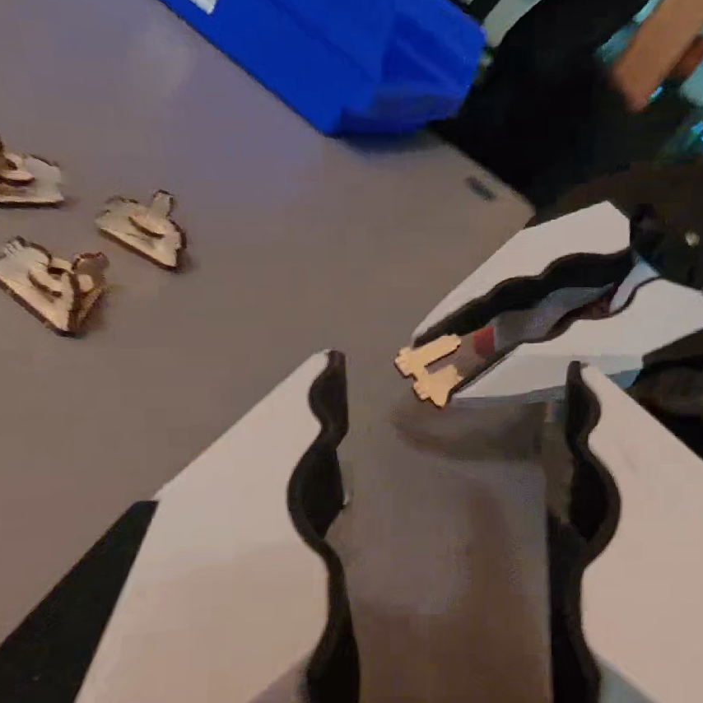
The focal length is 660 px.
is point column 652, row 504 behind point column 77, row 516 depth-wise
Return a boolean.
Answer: false
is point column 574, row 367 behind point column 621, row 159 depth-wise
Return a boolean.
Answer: false
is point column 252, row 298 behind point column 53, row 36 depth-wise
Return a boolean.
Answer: false
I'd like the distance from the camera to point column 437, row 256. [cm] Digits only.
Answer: 44.1
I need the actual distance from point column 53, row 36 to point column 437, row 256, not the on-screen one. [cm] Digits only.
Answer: 23.1
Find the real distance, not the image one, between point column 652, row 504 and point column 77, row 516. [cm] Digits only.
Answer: 14.5
